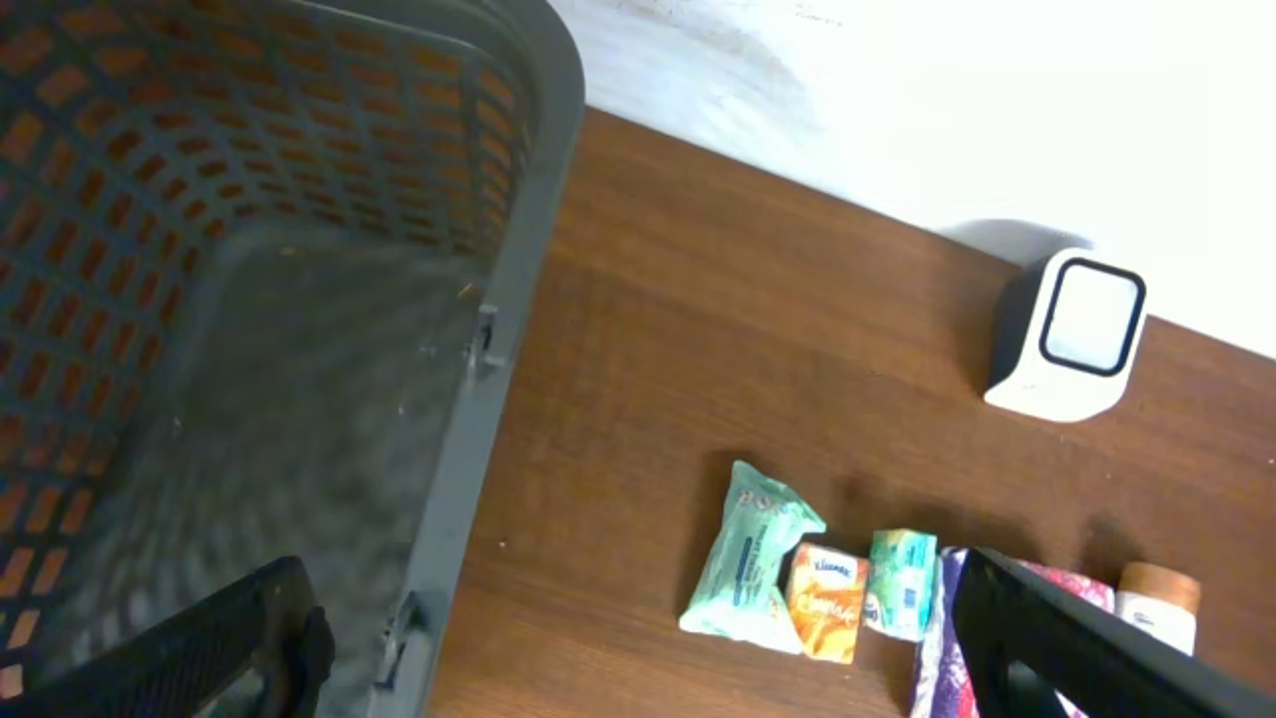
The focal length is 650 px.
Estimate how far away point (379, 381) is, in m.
0.47
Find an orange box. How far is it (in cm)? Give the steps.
Position in the image: (826, 575)
Endpoints: (814, 656), (833, 550)
Size in pixels = sqrt((833 - 814)^2 + (656 - 550)^2) = 108 px
Physical size: about 7.6 cm
Depth = focal length * physical size / size in pixels = 650 * 7.6 / 108 = 45.7 cm
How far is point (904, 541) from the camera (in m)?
0.47
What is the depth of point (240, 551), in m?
0.43
